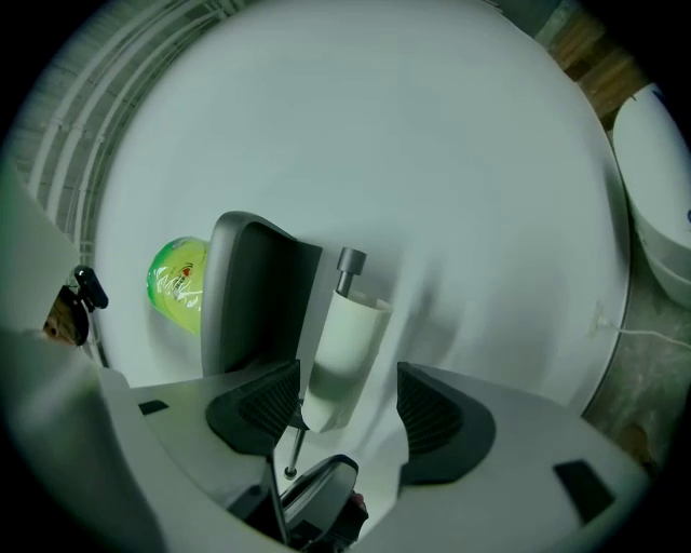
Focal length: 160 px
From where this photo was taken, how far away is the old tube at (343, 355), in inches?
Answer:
Approximately 3.2 in.
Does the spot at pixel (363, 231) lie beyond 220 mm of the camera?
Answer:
no
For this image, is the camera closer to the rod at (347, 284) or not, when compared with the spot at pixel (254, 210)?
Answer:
yes
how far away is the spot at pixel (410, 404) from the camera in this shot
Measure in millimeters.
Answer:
The camera is 73 mm from the spot at pixel (410, 404).
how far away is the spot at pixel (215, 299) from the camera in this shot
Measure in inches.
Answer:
It's about 3.1 in away.
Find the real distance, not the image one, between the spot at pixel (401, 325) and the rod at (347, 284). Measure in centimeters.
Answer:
Straight line: 9.7 cm.
